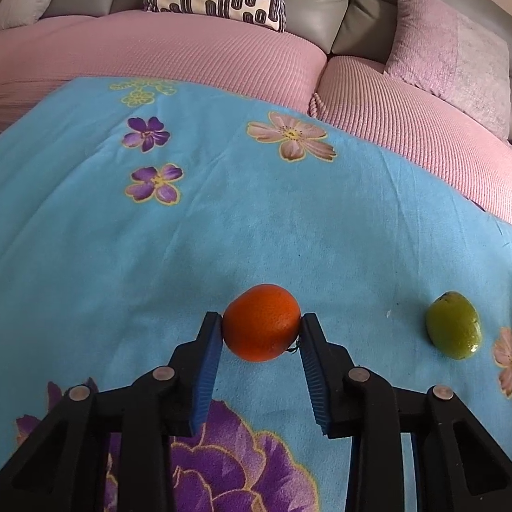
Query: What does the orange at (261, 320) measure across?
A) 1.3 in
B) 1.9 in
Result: A
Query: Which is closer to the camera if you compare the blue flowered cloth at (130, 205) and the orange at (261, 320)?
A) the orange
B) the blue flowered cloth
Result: A
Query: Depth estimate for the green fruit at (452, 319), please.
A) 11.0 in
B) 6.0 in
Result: B
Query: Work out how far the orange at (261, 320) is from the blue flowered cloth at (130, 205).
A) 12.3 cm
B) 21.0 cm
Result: A
